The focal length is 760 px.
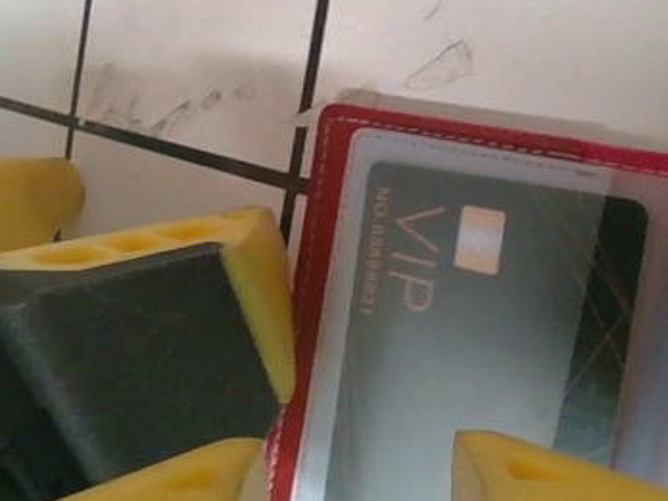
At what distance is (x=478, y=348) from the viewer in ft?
0.445

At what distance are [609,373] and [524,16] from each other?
6.3 cm

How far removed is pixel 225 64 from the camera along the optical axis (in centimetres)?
18.8

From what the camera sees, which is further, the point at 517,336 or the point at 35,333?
the point at 517,336

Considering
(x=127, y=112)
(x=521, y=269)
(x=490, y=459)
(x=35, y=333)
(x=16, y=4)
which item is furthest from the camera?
(x=16, y=4)

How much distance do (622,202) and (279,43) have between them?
3.58 inches

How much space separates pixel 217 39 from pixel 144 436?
0.107 metres

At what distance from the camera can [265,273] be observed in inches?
5.66

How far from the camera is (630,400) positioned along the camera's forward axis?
0.118 meters

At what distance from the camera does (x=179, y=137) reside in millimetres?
200

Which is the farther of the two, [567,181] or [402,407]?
[402,407]

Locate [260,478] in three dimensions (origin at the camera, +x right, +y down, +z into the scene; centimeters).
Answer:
(-0.8, 2.6, 8.9)

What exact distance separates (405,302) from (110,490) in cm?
7.8

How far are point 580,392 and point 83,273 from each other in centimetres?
8.1

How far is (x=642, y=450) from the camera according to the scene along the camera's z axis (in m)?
0.117

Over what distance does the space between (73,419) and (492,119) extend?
8.7 centimetres

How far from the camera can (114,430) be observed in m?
0.117

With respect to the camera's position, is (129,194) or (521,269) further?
(129,194)

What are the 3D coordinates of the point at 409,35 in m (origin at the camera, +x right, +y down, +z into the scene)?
(0.015, -0.043, 0.150)

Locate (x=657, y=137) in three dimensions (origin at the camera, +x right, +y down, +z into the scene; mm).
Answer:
(52, -18, 119)

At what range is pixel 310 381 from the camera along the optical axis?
16.4 centimetres

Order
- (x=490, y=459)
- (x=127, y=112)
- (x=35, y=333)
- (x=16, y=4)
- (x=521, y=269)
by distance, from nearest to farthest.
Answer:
(x=490, y=459) → (x=35, y=333) → (x=521, y=269) → (x=127, y=112) → (x=16, y=4)

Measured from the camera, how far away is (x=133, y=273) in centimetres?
11.6
